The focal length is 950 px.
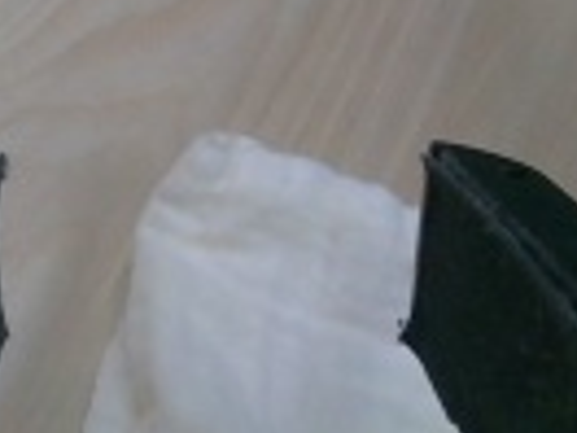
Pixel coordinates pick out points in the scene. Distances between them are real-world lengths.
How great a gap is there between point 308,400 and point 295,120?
6.3 centimetres

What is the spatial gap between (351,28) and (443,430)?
9.7 cm

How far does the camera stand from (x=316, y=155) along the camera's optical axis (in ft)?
0.681

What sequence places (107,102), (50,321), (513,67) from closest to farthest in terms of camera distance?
(50,321) → (107,102) → (513,67)

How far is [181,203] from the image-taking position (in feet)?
0.609

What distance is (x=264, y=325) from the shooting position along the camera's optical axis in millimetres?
181

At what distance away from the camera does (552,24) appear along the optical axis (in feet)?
0.881

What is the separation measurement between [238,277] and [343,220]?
0.030 m

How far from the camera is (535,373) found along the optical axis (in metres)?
0.083

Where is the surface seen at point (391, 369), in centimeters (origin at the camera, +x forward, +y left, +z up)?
(18.9, -1.9, -2.9)

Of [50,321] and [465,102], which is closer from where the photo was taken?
[50,321]

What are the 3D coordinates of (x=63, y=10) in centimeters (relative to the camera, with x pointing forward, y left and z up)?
(19.4, 4.7, 4.3)

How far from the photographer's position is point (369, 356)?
7.42 inches

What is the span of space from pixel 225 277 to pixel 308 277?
0.018m

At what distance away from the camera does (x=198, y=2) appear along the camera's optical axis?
0.698ft

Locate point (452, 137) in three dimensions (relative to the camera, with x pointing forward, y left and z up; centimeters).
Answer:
(23.0, -3.7, 1.9)

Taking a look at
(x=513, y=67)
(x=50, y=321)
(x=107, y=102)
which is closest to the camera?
(x=50, y=321)

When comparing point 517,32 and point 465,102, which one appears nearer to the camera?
point 465,102

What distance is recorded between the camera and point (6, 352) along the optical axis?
15.5 cm

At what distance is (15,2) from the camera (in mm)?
189

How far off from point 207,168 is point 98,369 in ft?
0.164

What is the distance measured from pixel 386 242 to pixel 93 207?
6.3 cm

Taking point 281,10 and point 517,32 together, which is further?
point 517,32
